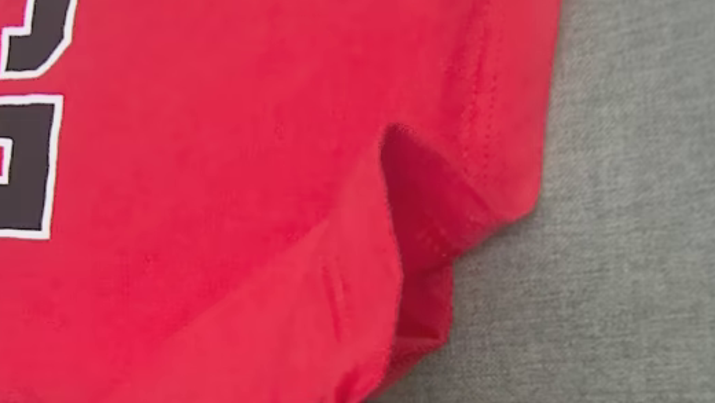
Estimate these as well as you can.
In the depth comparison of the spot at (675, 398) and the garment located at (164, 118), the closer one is the spot at (675, 398).
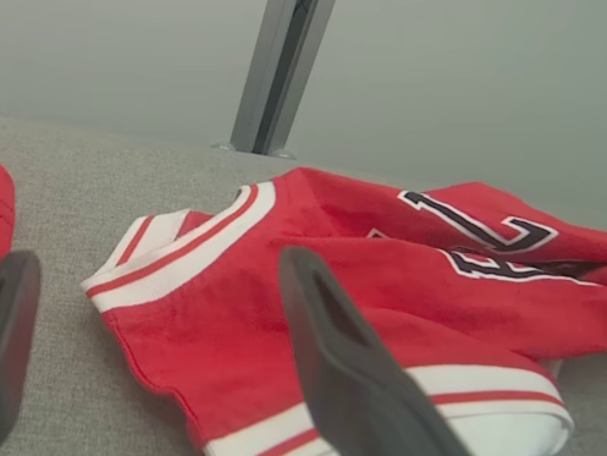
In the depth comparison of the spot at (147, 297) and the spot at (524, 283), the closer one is the spot at (147, 297).
